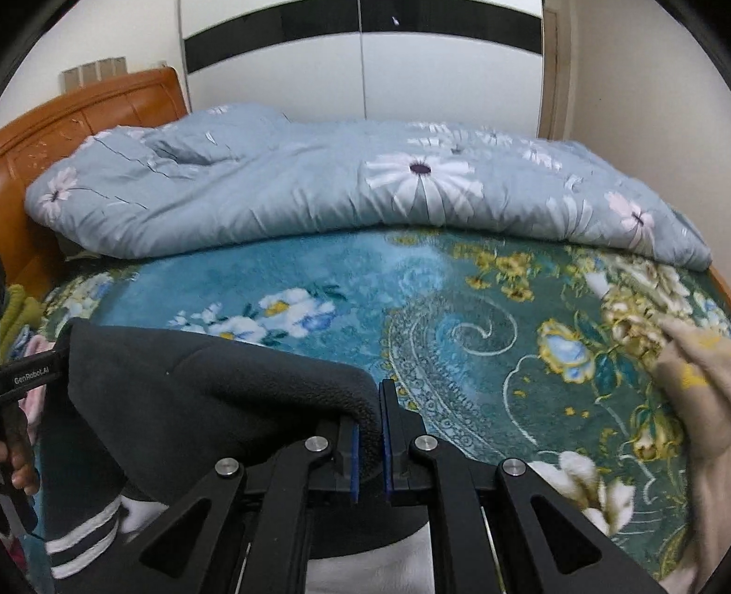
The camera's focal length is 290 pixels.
Q1. Along the viewing direction, how far away is pixel (428, 356)?
1: 0.266 m 2: 0.405 m 3: 0.175 m 4: 0.115 m
A1. 1

Q2. What's the distance to pixel (489, 93) from the camera position?
1: 0.564 m 2: 0.126 m 3: 1.194 m 4: 0.267 m
A2. 3

Q3. Depth estimate for pixel (385, 198), please.
1: 0.197 m 2: 0.413 m
A3. 2

Q4. Pixel (158, 323) and pixel (538, 121): which one is nearer to the camera?
1: pixel (538, 121) 2: pixel (158, 323)
A4. 2

Q5. Camera distance of pixel (449, 390)?
1: 0.167 m 2: 0.236 m
A5. 2

Q6. Please tell me the depth of pixel (475, 121) as seen from the camera.
1: 0.291 m 2: 1.325 m 3: 0.799 m 4: 0.482 m
A6. 2

Q7. Distance of pixel (489, 93) relative to pixel (538, 121)?
1: 0.172 m 2: 0.798 m 3: 1.718 m 4: 0.370 m
A7. 4

Q8. What's the straight distance from pixel (385, 198) over to pixel (158, 323)?
1: 0.184 m 2: 0.801 m 3: 0.384 m
A8. 3

